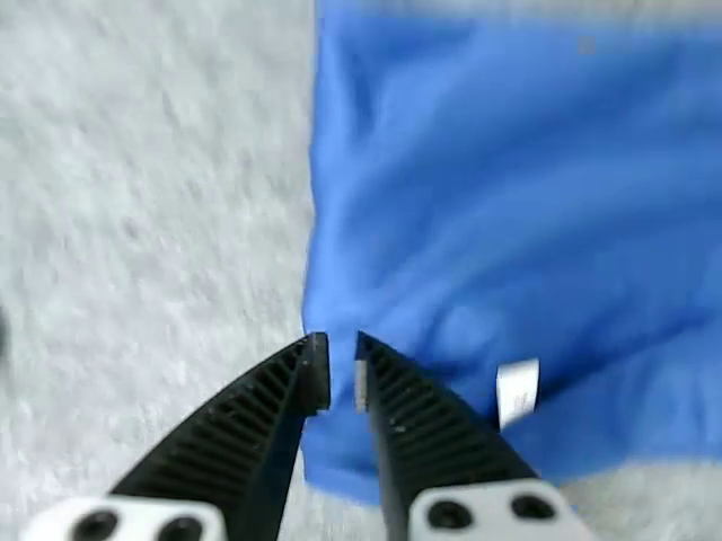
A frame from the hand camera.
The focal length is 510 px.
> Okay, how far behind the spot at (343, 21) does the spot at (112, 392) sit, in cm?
4.8cm
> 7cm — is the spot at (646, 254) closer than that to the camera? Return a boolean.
False
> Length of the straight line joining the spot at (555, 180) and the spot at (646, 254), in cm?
3.9cm
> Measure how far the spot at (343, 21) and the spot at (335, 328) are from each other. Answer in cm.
9.0cm
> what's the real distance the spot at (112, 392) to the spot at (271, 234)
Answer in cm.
8.7cm
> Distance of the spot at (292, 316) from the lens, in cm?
18.4cm
